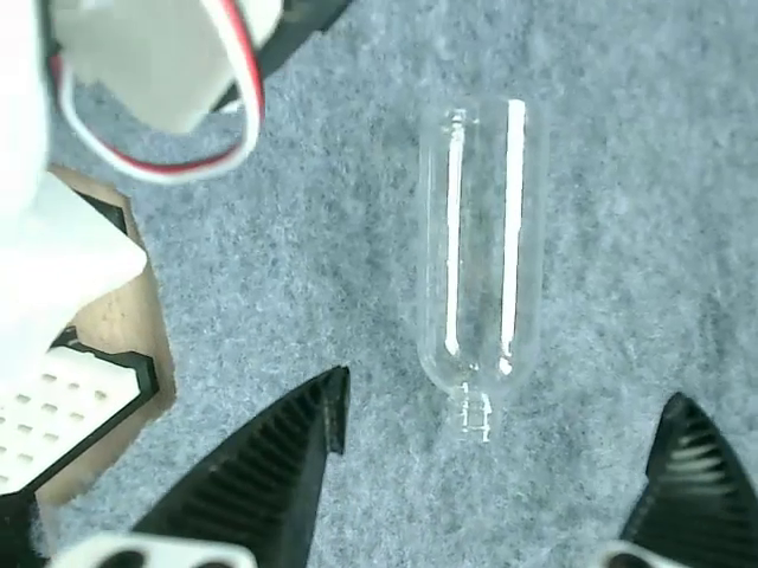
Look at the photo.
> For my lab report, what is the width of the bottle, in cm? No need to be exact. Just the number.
5
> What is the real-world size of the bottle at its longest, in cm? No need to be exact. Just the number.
13
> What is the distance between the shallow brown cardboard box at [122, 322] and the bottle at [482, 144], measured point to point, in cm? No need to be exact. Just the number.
14
